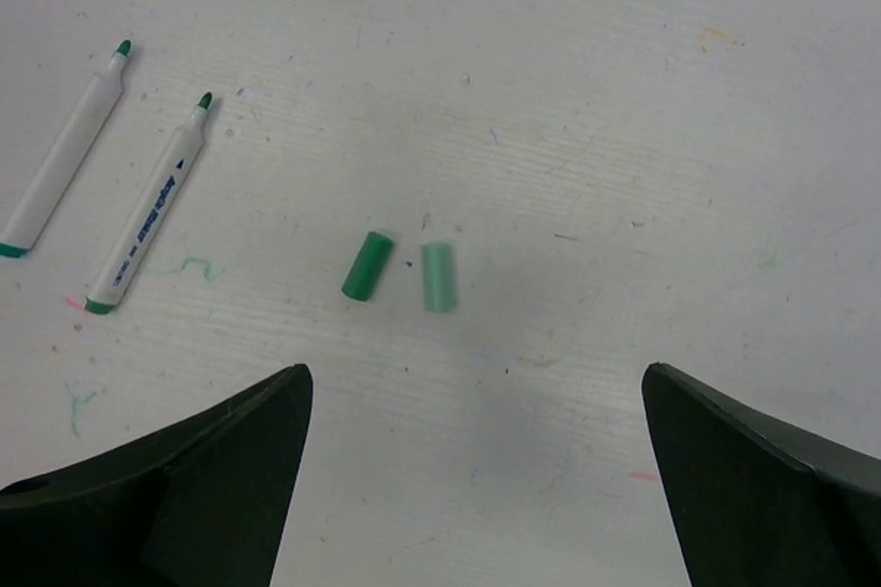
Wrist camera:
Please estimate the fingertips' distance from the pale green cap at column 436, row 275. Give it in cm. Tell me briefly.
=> 11.1 centimetres, roughly.
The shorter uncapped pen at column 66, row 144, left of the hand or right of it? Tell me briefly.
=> Left, I think.
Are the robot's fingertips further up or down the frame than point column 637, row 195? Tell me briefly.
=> The robot's fingertips are further down in the frame.
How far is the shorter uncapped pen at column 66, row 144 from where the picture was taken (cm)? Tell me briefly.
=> Approximately 25.1 centimetres.
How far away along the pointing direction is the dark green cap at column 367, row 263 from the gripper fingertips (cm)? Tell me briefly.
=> Close to 8.7 centimetres.
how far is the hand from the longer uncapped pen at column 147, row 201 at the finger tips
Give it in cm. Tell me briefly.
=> Roughly 18.5 centimetres.
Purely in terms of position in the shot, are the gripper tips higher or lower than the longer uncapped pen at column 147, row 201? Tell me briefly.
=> In the shot, the gripper tips appear lower than the longer uncapped pen at column 147, row 201.
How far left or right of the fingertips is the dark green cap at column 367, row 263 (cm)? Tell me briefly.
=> Should be 4.9 centimetres to the left.
